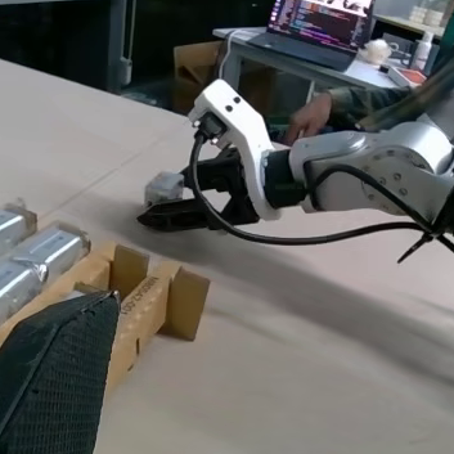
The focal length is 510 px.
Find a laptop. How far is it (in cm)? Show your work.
Position in the image: (319, 23)
Opposite edges: (274, 5), (368, 32)
Span in the image = sqrt((368 - 274)^2 + (32 - 5)^2) = 98 px
Real span ≈ 30.1 cm
Depth = focal length * real span / span in the image = 510 * 30.1 / 98 = 156.6 cm
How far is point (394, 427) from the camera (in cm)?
32.3
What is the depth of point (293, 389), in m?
0.333
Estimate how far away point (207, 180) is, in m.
0.427
